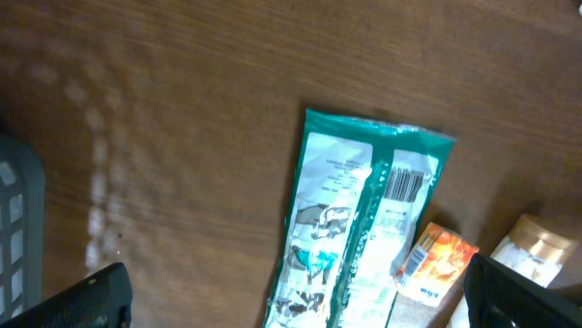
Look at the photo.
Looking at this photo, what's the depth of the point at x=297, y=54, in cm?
Around 27.5 centimetres.

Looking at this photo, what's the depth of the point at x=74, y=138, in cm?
Around 28.4 centimetres.

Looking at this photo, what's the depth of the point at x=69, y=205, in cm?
Around 29.8 centimetres.

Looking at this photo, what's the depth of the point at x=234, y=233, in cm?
Around 31.2 centimetres.

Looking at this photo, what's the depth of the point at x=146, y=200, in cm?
Around 30.0 centimetres.

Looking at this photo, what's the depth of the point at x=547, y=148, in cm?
Around 30.4 centimetres.

